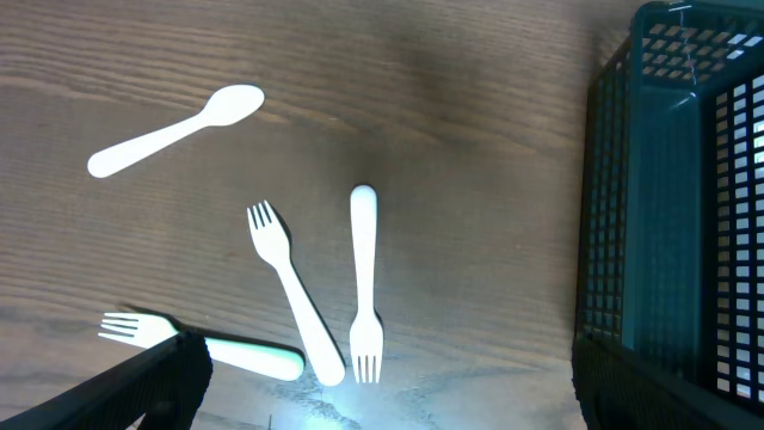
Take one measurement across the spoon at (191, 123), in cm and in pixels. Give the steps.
True size ≈ 16.0 cm
Edges: (91, 173), (259, 90)
Apparent size = √((259 − 91)² + (173 − 90)²) = 187 px
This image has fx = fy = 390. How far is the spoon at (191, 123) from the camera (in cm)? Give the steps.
Distance = focal length × true size / apparent size = 390 × 16.0 / 187 = 33.4 cm
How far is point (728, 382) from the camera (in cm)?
28.7
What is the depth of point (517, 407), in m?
0.309
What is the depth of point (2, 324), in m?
0.309
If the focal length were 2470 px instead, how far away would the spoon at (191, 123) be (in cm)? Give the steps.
Distance = focal length × true size / apparent size = 2470 × 16.0 / 187 = 211.3 cm
